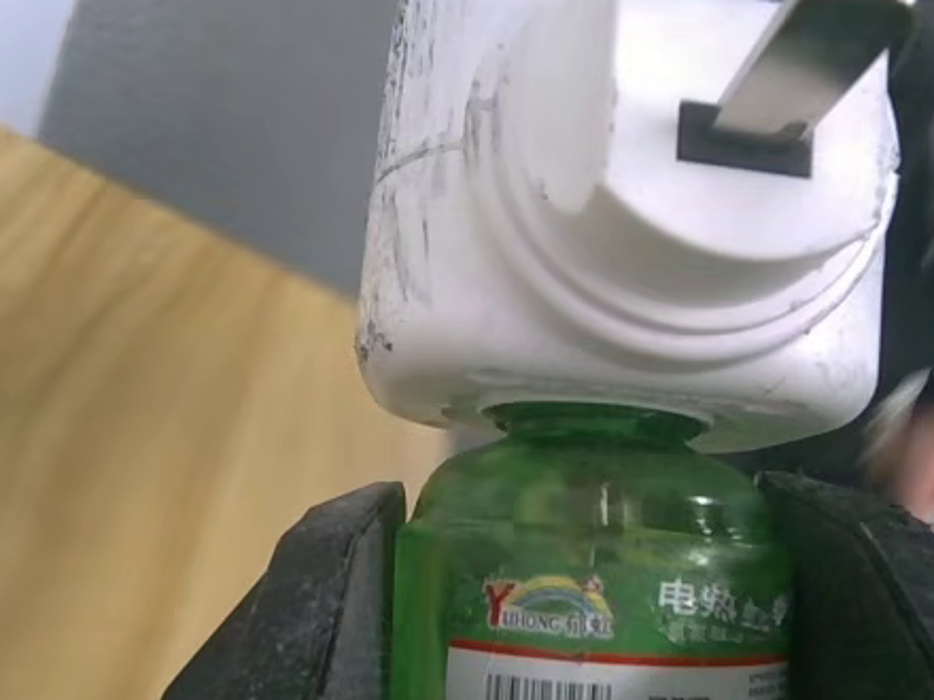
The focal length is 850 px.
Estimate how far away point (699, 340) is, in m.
0.075
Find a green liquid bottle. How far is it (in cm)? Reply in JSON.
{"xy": [591, 637], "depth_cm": 7.6}
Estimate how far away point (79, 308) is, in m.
0.348
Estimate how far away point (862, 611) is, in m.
0.071
